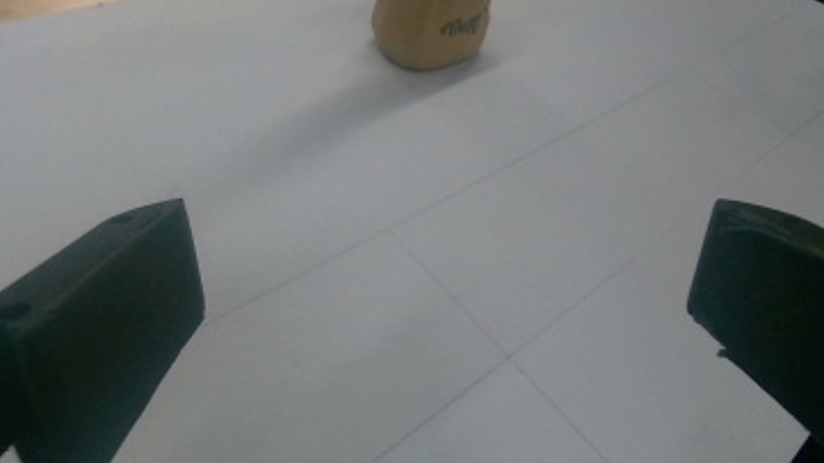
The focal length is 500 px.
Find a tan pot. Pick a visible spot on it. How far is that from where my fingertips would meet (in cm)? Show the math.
Where the fingertips would meet: at (435, 241), depth ≈ 10.8 cm
Tan pot: at (432, 21), depth ≈ 32.7 cm
Ahead = object depth - fingertip depth = 32.7 - 10.8 = 21.9 cm
Right of the fingertips ≈ 0.8 cm
Down from the fingertips ≈ -15.5 cm
Straight-line distance = sqrt(ahead^2 + right^2 + down^2) = sqrt(21.9^2 + 0.8^2 + (-15.5)^2) = 26.8 cm
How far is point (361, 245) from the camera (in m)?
0.259
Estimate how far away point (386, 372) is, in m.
0.217
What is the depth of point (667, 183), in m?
0.314
